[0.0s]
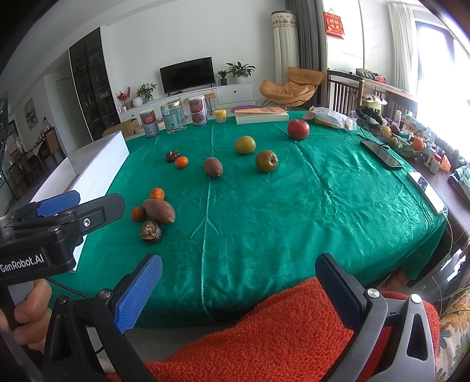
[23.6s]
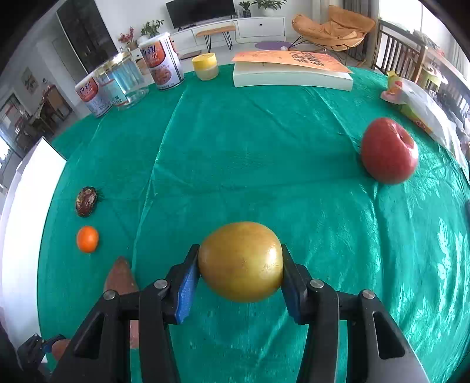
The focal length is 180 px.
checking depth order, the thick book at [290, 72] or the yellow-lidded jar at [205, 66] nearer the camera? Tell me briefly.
The closer one is the thick book.
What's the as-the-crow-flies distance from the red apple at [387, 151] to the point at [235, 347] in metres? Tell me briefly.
Straight line: 0.21 meters.
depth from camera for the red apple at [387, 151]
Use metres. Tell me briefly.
Close to 0.12 meters.
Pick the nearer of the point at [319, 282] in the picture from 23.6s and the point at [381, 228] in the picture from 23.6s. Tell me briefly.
The point at [319, 282] in the picture from 23.6s, I think.
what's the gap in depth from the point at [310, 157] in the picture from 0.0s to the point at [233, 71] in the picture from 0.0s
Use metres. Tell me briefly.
I'd say 1.95 meters.
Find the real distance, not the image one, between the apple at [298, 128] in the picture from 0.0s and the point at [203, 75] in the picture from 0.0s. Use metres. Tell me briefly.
Approximately 2.80 meters.
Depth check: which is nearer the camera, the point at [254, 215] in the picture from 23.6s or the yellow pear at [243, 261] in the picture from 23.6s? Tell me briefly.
The yellow pear at [243, 261] in the picture from 23.6s, it seems.
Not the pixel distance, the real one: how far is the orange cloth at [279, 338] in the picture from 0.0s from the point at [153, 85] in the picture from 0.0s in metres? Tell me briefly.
Best guess: 3.43 meters.
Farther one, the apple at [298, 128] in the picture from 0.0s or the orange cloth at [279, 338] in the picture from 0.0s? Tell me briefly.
Probably the apple.
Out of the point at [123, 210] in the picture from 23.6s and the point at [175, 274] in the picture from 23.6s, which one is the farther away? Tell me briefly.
The point at [123, 210] in the picture from 23.6s is farther.
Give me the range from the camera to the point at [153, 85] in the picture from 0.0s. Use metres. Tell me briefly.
Estimated at 2.37 meters.
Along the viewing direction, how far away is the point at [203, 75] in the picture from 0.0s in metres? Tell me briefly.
About 2.42 meters.
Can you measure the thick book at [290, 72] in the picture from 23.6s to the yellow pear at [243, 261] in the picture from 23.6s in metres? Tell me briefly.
roughly 0.28 meters
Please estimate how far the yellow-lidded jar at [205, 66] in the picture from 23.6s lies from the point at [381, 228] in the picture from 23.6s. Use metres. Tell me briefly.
About 0.36 meters, straight-line.
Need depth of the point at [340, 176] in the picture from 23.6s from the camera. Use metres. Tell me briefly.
I'd estimate 0.16 meters.
